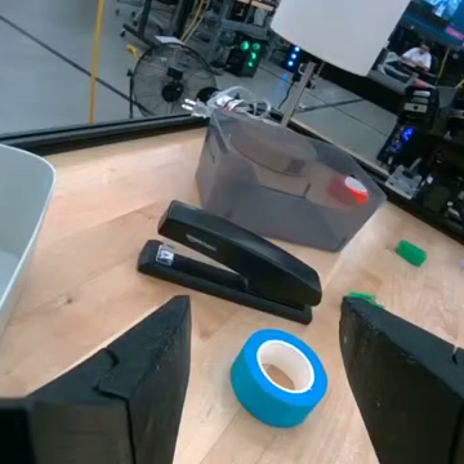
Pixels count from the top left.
Is the black stapler @ column 273, row 285 positioned to the left or right of the gripper in this frame?
A. left
B. right
B.

Could you estimate how far the blue tape roll is from the camera?
A. 68 centimeters
B. 111 centimeters
C. 26 centimeters
D. 42 centimeters
C.

Do we move right or left to line up with the blue tape roll?
A. left
B. right
B.

If the hand keeps moving straight where it points, how far until the fingertips are level with the black stapler @ column 273, row 285?
A. 13 centimeters
B. 21 centimeters
B.

